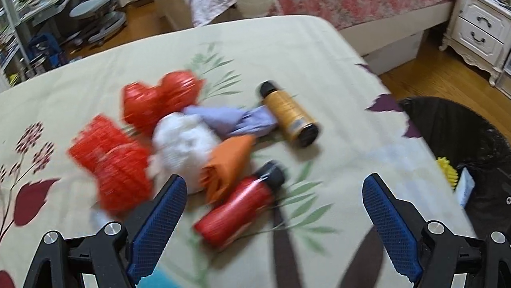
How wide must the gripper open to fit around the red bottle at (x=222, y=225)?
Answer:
Around 0.8 in across.
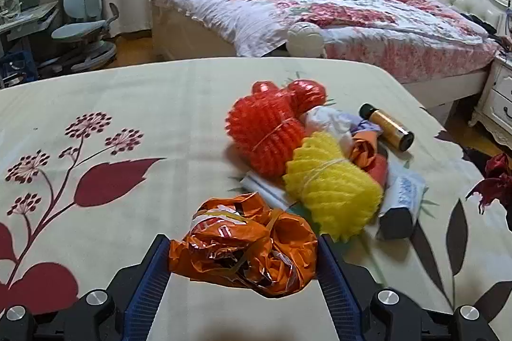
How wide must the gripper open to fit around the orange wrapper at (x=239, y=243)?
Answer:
Around 1.9 in across.
